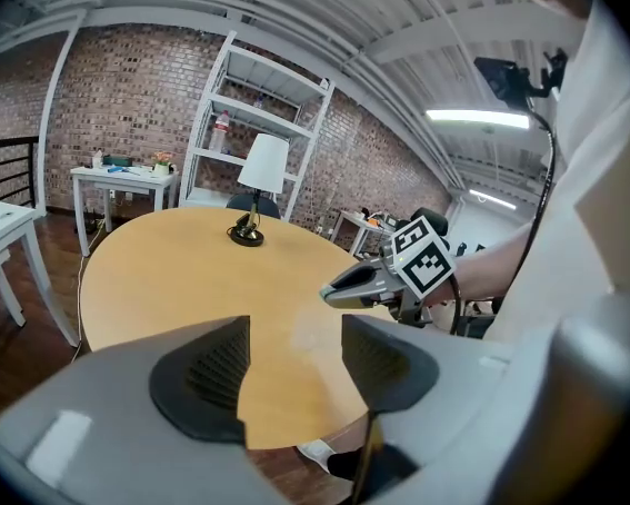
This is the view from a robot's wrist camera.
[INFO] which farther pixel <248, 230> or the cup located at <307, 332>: pixel <248, 230>
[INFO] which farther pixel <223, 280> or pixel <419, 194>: pixel <419, 194>
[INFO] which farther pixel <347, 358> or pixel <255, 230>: pixel <255, 230>
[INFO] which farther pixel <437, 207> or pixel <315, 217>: pixel <437, 207>
